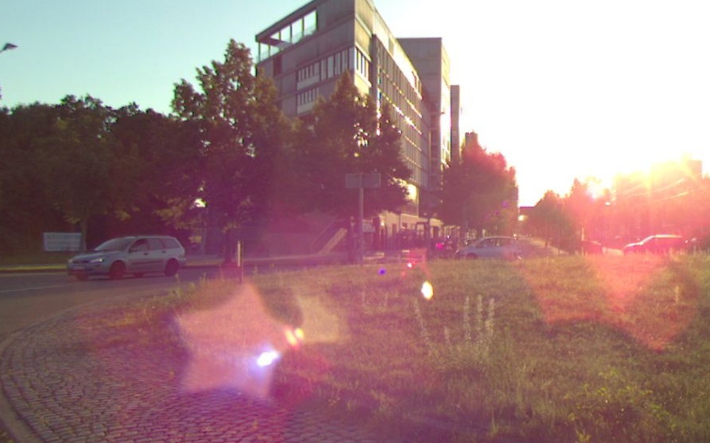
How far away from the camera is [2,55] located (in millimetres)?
39660

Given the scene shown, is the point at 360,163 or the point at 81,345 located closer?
the point at 81,345

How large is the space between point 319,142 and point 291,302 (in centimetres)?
4086

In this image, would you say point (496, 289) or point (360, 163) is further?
point (360, 163)

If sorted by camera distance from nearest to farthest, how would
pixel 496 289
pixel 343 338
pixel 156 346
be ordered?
pixel 343 338, pixel 156 346, pixel 496 289

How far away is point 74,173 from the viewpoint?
1720 inches

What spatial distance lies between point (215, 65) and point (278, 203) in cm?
1006

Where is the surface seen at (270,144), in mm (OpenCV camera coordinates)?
(-4651, -4337, 47152)

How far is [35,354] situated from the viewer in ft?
32.6

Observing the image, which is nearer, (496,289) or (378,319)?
(378,319)

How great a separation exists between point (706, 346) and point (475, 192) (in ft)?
228

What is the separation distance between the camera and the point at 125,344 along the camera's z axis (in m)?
10.2

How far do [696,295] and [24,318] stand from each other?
463 inches

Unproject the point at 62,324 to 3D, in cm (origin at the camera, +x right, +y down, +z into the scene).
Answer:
(-454, 157, 1342)

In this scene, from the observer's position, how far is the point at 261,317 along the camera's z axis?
38.1ft

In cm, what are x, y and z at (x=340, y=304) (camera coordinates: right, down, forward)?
(-20, 133, 1351)

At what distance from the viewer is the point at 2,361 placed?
9521 millimetres

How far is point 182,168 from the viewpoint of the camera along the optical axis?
4740 centimetres

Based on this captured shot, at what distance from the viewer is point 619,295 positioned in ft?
42.3

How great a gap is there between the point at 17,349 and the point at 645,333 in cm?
754

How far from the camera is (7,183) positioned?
2662 inches

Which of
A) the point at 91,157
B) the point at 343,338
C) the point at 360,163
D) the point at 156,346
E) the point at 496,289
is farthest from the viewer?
the point at 360,163

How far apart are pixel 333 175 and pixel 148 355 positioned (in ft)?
142
